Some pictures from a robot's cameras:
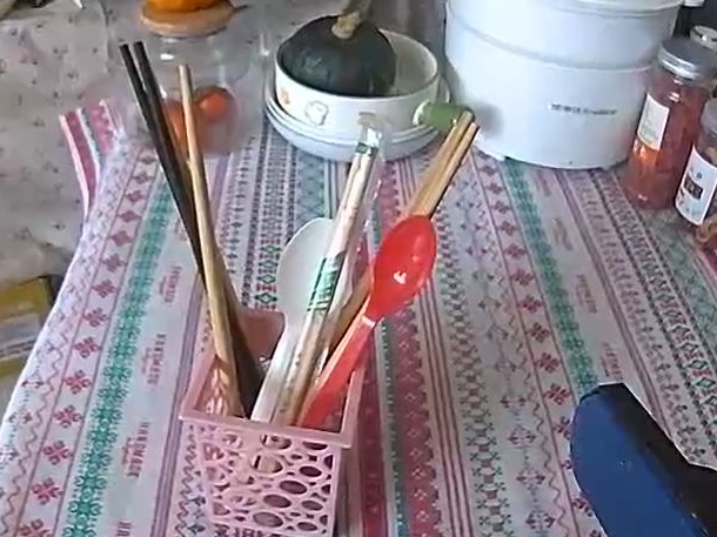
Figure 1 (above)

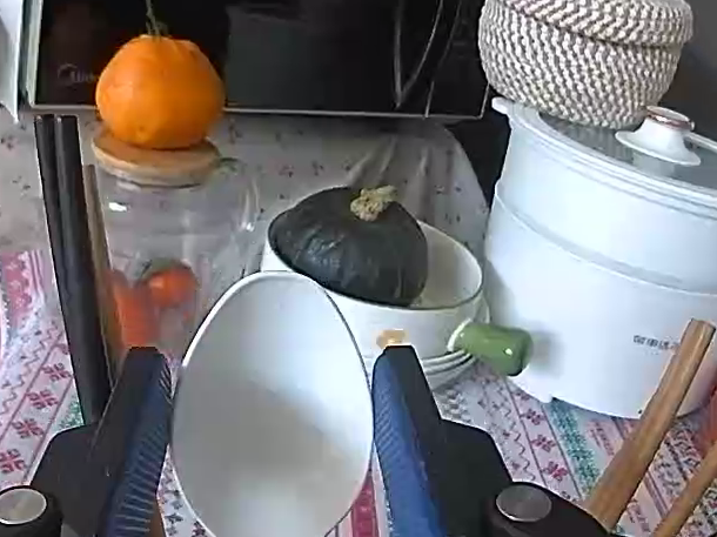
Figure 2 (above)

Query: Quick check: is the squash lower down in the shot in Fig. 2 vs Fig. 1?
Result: Yes
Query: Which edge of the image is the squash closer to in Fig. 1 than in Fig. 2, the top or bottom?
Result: Top
